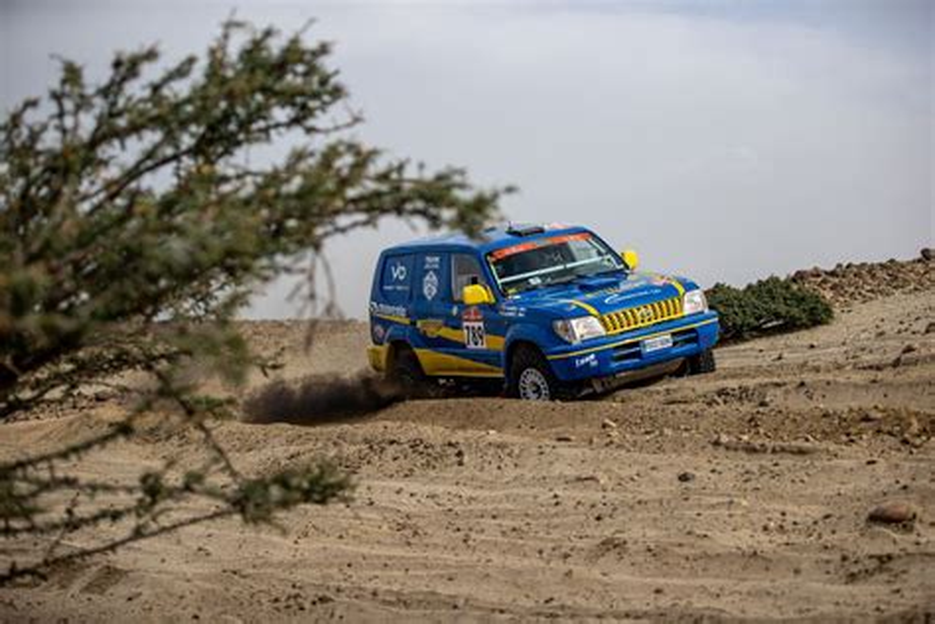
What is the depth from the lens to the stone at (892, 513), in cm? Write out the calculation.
Edges: (867, 513), (918, 513)
Real span across the line of sight ≈ 30.2 cm
Apparent span = 918 − 867 = 51 px
Focal length ≈ 2860 px
Distance = focal length × real span / apparent span = 2860 × 30.2 / 51 = 1693.6 cm
